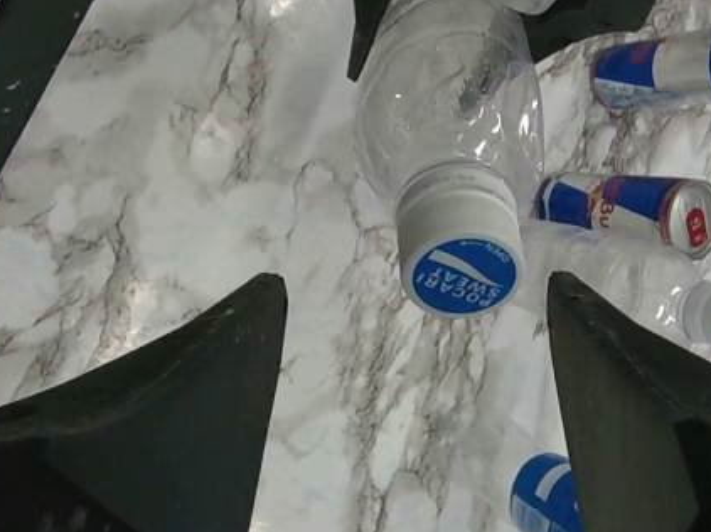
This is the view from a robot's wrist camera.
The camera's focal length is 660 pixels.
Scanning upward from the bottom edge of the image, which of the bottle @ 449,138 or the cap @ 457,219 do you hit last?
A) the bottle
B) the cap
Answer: A
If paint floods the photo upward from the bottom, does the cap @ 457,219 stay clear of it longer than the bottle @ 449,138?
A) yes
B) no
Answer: B
